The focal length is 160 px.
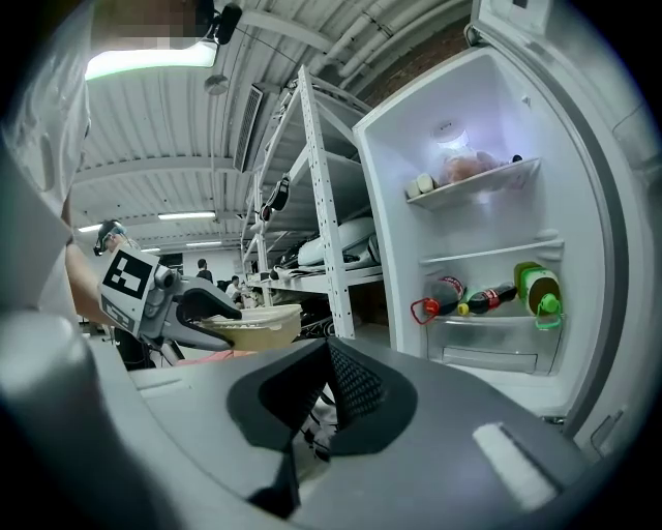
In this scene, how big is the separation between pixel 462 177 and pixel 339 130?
0.468m

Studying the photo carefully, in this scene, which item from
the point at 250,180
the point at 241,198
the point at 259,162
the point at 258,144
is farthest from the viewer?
the point at 241,198

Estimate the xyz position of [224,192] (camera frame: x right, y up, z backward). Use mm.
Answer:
(-2038, 1378, -2563)

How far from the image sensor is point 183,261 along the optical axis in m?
3.388

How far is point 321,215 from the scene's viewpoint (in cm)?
40.5

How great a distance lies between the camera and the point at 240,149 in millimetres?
1480

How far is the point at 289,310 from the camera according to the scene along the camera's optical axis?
249 mm

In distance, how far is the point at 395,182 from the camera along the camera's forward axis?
0.428 meters

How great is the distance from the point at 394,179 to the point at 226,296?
0.522 m

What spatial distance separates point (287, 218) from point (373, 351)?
97.8 centimetres

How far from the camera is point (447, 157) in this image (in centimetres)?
38.6

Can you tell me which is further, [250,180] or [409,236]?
[250,180]

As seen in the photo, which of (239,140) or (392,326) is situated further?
(239,140)

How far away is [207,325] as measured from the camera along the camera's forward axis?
7.61 inches

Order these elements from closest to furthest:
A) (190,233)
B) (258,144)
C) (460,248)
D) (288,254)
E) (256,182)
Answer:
(460,248)
(288,254)
(256,182)
(258,144)
(190,233)

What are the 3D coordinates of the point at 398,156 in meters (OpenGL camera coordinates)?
(0.245, 0.376, -0.466)

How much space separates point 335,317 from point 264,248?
0.981 metres

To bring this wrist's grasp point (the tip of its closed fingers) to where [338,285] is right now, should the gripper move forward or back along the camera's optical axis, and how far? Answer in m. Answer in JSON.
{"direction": "forward", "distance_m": 0.273}

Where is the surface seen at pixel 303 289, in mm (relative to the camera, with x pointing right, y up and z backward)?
(-92, -94, -543)

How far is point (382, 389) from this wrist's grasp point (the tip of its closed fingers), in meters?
0.062

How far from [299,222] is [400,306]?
2.939ft

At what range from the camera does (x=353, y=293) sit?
4.211ft

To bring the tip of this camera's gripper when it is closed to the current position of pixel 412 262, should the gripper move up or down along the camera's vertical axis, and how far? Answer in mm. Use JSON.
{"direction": "up", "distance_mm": 54}

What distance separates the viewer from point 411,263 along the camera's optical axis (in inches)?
16.41

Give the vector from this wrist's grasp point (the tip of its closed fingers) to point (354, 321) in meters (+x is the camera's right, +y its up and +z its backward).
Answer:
(0.195, -0.395, -1.034)

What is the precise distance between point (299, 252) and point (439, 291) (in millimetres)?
566
